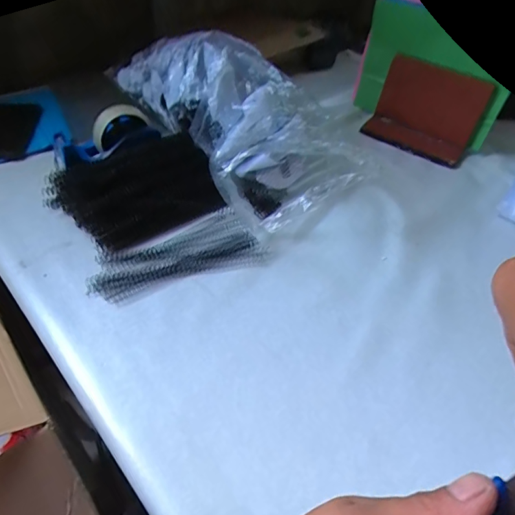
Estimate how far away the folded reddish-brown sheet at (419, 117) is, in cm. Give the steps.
Edges: (381, 91), (476, 127)
True size: about 19.6 cm
Size in pixels = sqrt((476 - 381)^2 + (127 - 91)^2) = 102 px
Focal length: about 410 px
Depth = focal length * true size / size in pixels = 410 * 19.6 / 102 = 78.8 cm
